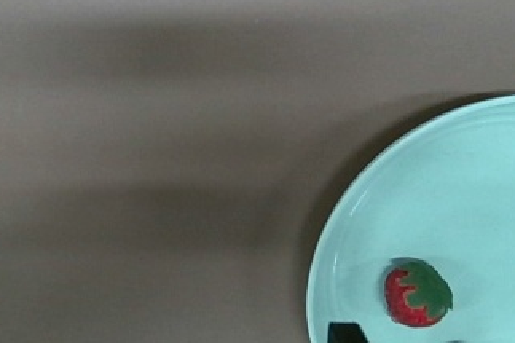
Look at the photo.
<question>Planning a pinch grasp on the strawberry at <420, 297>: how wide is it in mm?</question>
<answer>Approximately 31 mm</answer>
